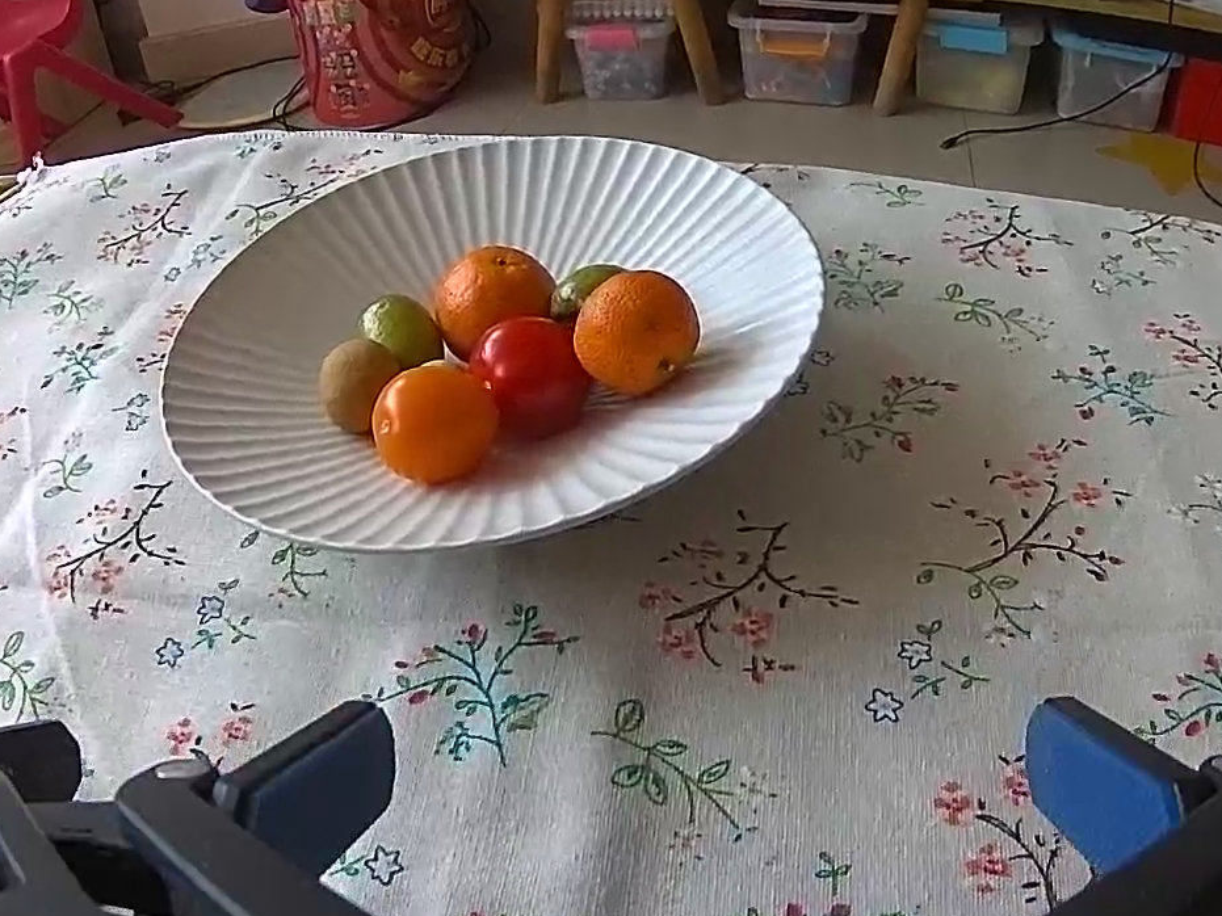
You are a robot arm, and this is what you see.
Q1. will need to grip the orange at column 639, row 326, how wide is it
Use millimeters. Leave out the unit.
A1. 36

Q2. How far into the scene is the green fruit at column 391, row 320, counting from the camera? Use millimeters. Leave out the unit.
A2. 305

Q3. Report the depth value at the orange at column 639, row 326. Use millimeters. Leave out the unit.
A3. 272

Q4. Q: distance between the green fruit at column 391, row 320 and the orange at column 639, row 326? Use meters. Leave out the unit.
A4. 0.091

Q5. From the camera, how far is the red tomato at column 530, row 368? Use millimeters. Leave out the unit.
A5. 282

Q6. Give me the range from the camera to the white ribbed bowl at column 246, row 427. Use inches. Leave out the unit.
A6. 10.9

